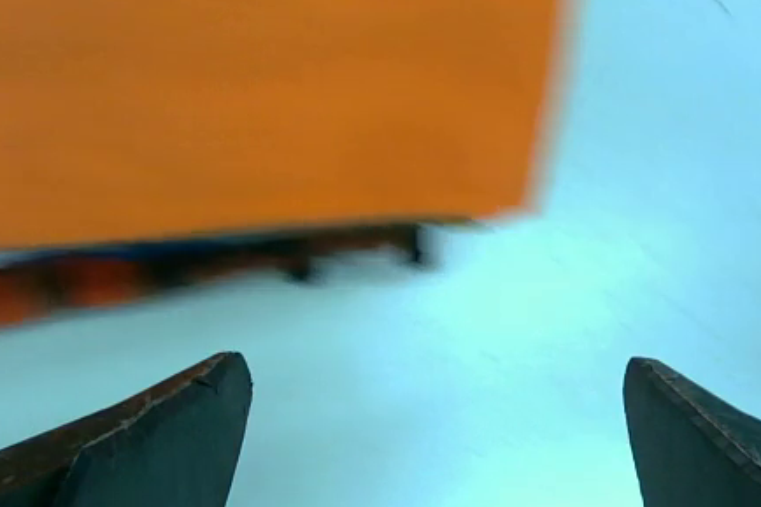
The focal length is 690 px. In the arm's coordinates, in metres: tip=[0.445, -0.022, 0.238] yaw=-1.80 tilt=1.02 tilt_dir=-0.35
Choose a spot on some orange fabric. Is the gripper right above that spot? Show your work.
Orange fabric: at (188, 51)
Spot straight below the gripper: (374, 378)
Error right in the image ≈ -0.071 m
Error up in the image ≈ 0.107 m
Image right, in the arm's axes = (cos(yaw), sin(yaw)) = (cos(-1.80), sin(-1.80)) = (-0.227, -0.974)
Image up, in the arm's axes = (-sin(yaw), cos(yaw)) = (0.974, -0.227)
Move = error right · image right + error up · image up = -0.071 · (-0.227, -0.974) + 0.107 · (0.974, -0.227) = (0.120, 0.045) m
Target = tip + move = (0.445, -0.022) + (0.120, 0.045) = (0.565, 0.023) m
Distance to move = √(0.120² + 0.045²) = 0.128 m
Lined up (within 0.02 m)? 0.128 ≥ 0.02, so no
